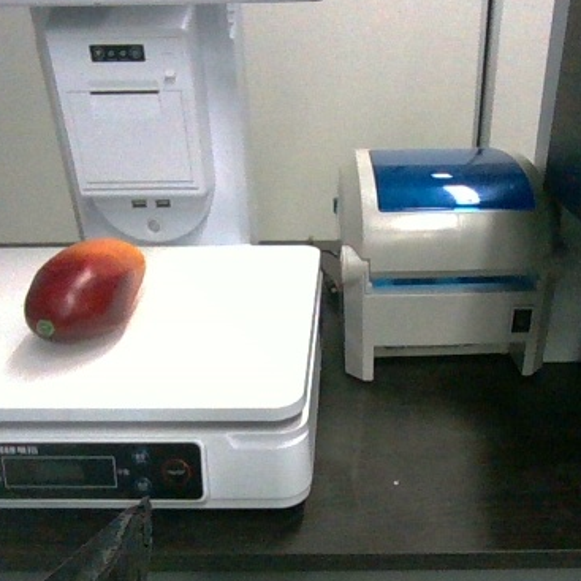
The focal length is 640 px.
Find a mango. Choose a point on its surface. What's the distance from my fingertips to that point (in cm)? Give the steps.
Where the fingertips would meet: at (402, 523), depth ≈ 10.1 cm
Mango: at (84, 292), depth ≈ 39.7 cm
Ahead = object depth − fingertip depth = 39.7 − 10.1 = 29.6 cm
Right of the fingertips ≈ -17.1 cm
Down from the fingertips ≈ -7.7 cm
Total distance = √(ahead² + right² + down²) = √(29.6² + (-17.1)² + (-7.7)²) = 35.0 cm
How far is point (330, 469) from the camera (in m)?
0.444
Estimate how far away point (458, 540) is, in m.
0.384
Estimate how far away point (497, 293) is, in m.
0.509
